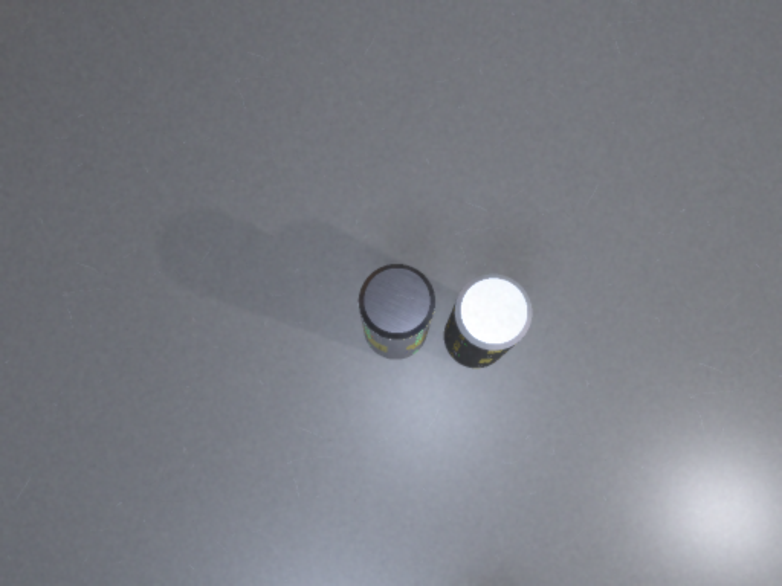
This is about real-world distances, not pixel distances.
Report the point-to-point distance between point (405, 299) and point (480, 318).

52 millimeters.

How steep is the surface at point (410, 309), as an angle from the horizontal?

0°.

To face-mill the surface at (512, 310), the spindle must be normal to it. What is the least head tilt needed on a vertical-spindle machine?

0°.

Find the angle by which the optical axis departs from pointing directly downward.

11°.

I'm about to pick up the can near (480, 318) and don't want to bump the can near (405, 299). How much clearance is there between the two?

13 millimeters.

